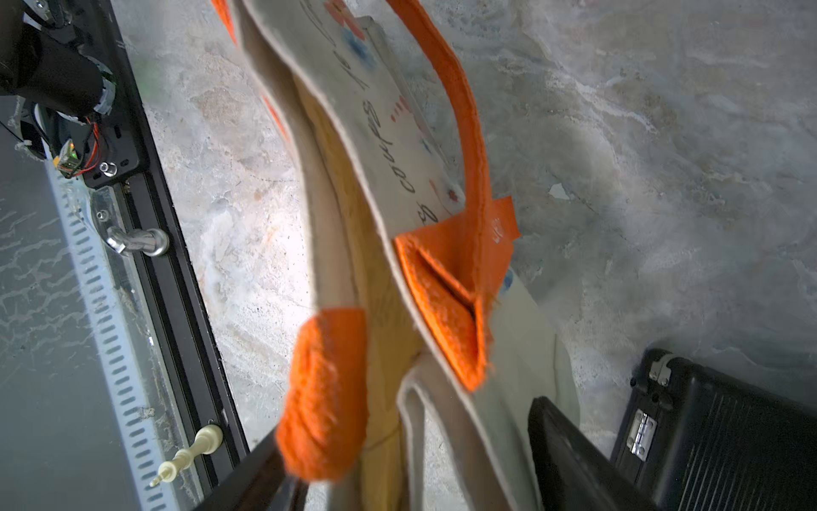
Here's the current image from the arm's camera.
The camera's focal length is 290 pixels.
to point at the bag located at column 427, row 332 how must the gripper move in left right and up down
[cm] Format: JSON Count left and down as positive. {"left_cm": -0.3, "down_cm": -3.8}
